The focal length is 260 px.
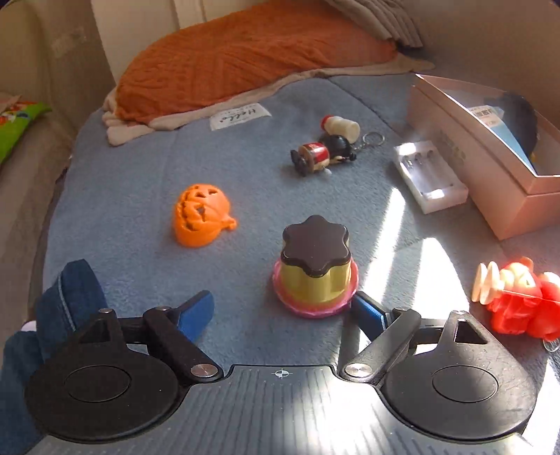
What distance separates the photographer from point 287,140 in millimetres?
297

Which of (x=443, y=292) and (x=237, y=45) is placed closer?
(x=443, y=292)

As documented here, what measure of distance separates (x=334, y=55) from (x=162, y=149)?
36.2 cm

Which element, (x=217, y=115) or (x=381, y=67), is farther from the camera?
(x=381, y=67)

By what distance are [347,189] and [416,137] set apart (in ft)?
0.435

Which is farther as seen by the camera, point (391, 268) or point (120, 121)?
point (120, 121)

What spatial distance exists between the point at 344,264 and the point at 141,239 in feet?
0.596

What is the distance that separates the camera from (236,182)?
252 mm

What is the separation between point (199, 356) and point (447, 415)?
0.068 meters

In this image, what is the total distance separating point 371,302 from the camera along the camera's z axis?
12.5 cm

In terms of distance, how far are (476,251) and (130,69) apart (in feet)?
2.210

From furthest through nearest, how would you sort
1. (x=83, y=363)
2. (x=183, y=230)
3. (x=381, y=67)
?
1. (x=381, y=67)
2. (x=183, y=230)
3. (x=83, y=363)

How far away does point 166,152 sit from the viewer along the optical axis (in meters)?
0.318

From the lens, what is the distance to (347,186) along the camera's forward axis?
0.760 ft

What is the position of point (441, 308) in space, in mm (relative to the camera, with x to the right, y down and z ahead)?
(108, 52, 147)

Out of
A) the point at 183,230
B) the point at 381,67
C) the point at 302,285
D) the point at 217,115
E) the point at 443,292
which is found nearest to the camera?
the point at 302,285

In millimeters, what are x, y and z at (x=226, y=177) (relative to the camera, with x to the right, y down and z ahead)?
(-55, -54, 259)

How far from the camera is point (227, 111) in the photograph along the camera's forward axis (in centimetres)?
38.2

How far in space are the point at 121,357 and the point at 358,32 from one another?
616 millimetres

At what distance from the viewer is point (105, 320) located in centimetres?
7.5

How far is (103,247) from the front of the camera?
211 mm

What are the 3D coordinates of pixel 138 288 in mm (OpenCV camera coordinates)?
(-112, 45, 179)

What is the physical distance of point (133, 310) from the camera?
16.7 centimetres
